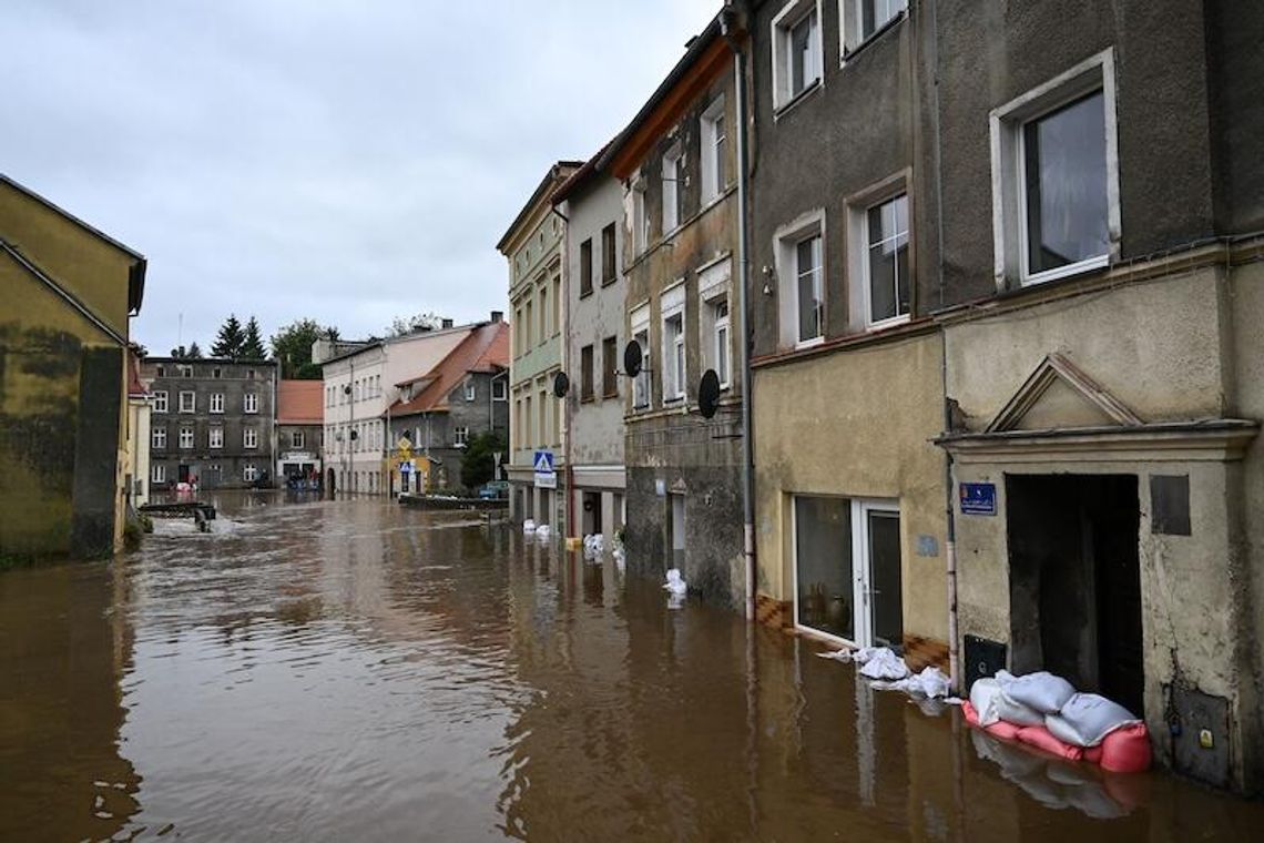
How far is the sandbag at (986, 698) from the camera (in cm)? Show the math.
Opposite edges: (985, 677), (985, 724)
True size: about 37.7 cm
Size in pixels = 724 - 677 = 47 px
Focal length: about 960 px
Distance from the camera = focal length * true size / size in pixels = 960 * 37.7 / 47 = 770.0 cm
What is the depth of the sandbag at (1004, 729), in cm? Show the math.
Opposite edges: (984, 727), (1019, 735)
True size: about 27.5 cm
Size in pixels = sqrt((1019 - 984)^2 + (735 - 727)^2) = 36 px
Distance from the camera = focal length * true size / size in pixels = 960 * 27.5 / 36 = 733.3 cm
